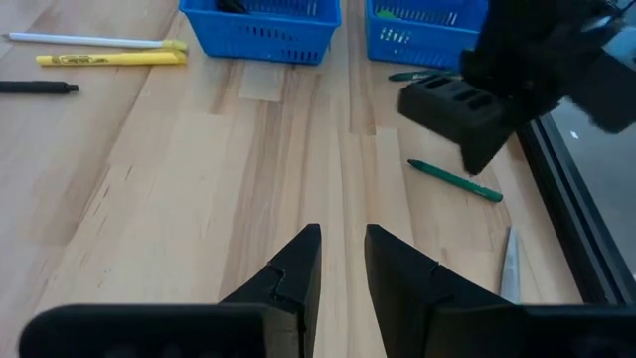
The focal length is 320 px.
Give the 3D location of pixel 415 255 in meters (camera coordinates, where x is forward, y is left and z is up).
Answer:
(0.082, -0.026, -0.019)

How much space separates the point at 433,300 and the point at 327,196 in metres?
0.210

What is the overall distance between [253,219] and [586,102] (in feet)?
0.756

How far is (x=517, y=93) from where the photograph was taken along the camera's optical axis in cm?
20.2

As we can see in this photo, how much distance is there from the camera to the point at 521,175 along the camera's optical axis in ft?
1.014

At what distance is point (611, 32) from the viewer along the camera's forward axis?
0.172 metres

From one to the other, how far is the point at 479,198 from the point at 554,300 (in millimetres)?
95

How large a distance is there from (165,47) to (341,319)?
31.8cm

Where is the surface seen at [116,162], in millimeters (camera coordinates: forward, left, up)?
(265, 164, 15)

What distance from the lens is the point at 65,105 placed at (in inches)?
11.41

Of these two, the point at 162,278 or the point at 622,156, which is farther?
the point at 622,156

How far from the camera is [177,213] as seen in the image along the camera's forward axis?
0.247m

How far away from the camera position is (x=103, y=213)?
240 mm

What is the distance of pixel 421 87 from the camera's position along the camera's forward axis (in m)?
0.190

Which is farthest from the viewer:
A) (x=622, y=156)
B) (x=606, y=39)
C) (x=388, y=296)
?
(x=622, y=156)

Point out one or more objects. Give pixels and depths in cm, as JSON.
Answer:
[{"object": "bin", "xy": [427, 31], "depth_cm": 33.4}]

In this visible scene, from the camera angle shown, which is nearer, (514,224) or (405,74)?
(514,224)

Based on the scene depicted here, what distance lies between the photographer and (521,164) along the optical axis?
31.7 centimetres
